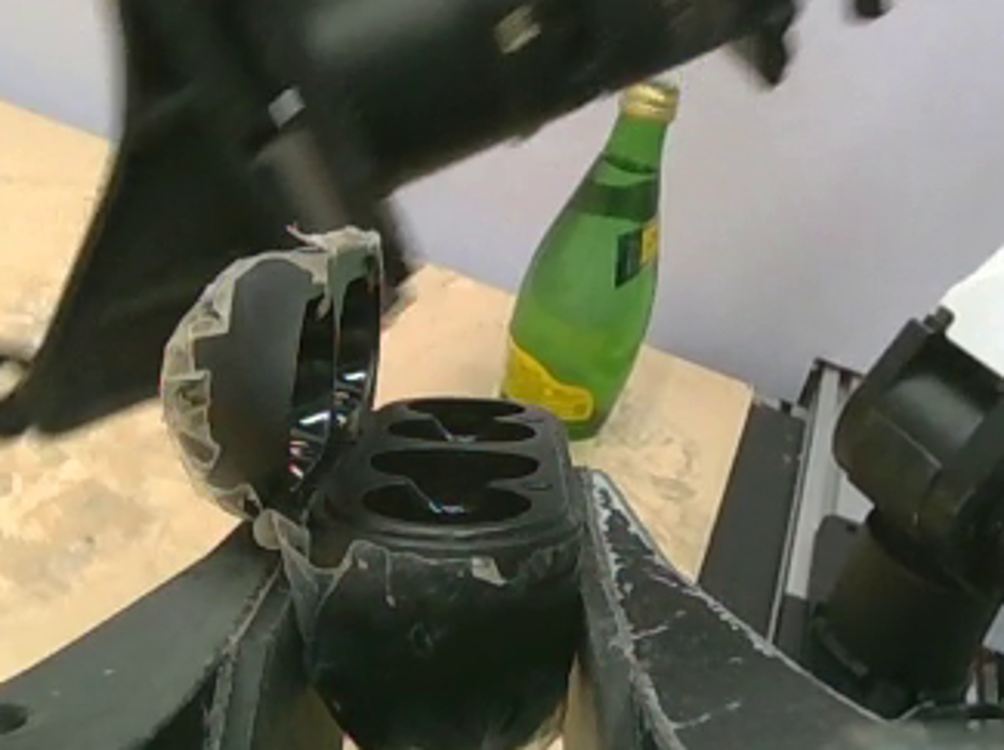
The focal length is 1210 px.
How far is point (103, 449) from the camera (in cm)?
51.9
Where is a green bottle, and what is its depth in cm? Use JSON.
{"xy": [582, 313], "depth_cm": 59.3}
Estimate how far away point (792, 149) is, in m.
0.736
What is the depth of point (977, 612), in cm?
46.9
